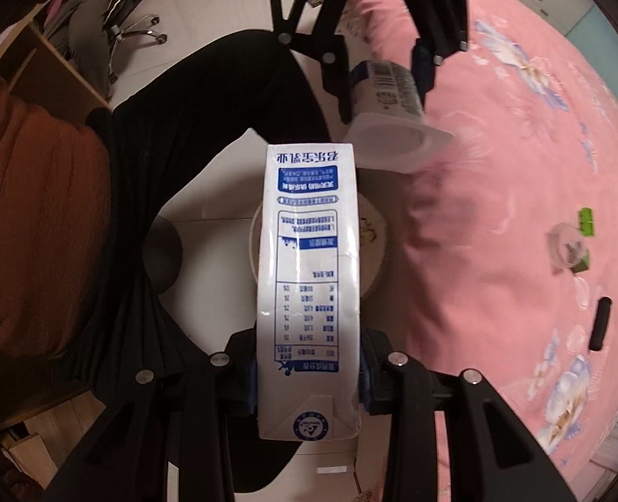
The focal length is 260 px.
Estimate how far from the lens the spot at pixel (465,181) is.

0.181 meters

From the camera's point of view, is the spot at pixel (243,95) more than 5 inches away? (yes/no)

yes

